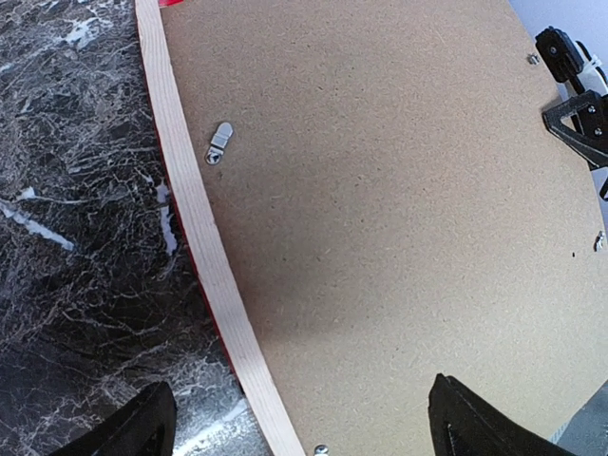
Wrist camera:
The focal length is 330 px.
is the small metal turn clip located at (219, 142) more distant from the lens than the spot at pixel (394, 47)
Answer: Nope
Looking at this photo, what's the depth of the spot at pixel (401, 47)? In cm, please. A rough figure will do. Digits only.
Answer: 18
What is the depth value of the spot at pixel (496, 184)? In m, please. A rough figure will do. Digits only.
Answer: 0.18
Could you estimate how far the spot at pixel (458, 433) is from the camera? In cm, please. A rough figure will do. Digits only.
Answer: 7
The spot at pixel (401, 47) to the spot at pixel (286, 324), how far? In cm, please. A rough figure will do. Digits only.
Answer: 17
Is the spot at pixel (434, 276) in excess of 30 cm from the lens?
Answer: Nope
